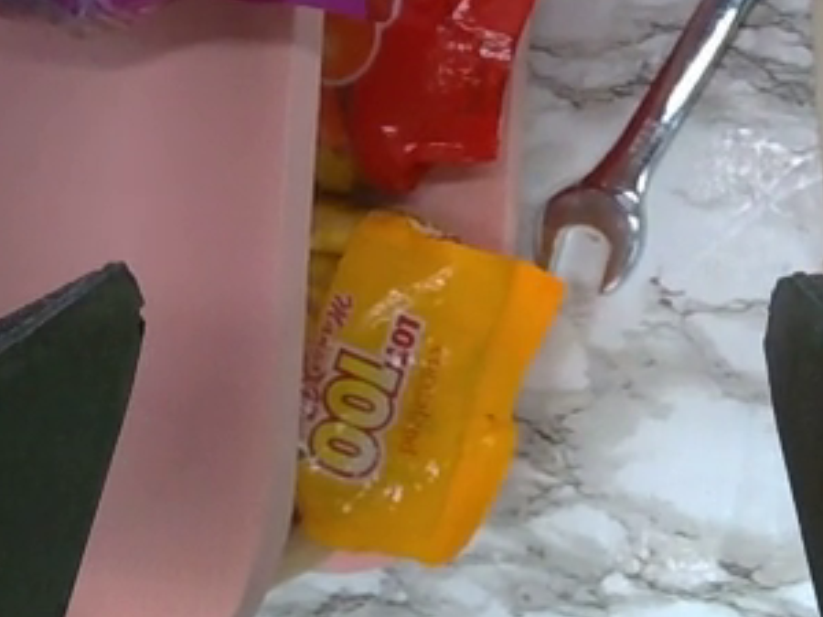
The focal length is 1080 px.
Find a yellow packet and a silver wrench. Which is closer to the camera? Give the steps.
Yellow packet: at (432, 327), depth ≈ 41.2 cm
Silver wrench: at (602, 204), depth ≈ 46.9 cm
Depths: 41.2 < 46.9
Closer: yellow packet
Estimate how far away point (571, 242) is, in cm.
47.5
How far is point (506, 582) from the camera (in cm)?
48.1
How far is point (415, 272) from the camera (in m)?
0.41
